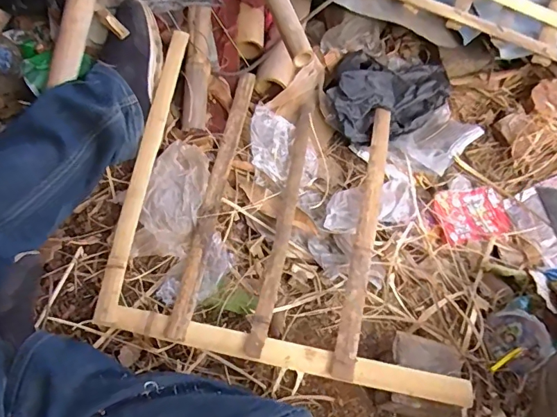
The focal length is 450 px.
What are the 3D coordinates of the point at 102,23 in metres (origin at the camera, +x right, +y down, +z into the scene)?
(-0.303, -0.318, 0.757)

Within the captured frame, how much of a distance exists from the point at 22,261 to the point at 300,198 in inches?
17.74

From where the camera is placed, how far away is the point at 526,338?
0.727 meters

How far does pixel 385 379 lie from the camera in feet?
2.025

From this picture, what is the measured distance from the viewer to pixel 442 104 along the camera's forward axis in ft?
3.157

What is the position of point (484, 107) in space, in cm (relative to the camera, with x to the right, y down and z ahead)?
(43.3, -21.4, 101.0)

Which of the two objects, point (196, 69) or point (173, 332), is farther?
point (196, 69)

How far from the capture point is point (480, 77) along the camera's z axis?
1.012m

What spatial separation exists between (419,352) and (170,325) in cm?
35.2

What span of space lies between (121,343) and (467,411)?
517mm

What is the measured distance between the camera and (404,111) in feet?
3.066

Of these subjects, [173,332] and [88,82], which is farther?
[88,82]

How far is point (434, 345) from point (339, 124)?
446 mm

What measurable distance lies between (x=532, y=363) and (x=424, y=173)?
0.367 meters

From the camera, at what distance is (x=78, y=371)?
56.1 cm

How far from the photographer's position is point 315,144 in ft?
2.885

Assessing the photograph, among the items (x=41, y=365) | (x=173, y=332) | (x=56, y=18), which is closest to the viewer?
(x=41, y=365)

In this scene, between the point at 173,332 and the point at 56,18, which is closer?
the point at 173,332

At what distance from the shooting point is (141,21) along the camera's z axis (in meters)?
0.750

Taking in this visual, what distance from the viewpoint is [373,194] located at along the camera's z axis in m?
0.772

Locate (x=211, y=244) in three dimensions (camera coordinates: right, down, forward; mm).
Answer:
(-106, 56, 704)

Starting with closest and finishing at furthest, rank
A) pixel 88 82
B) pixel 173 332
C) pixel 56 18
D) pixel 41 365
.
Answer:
pixel 41 365, pixel 173 332, pixel 88 82, pixel 56 18

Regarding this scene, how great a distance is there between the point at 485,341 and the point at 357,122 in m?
0.436
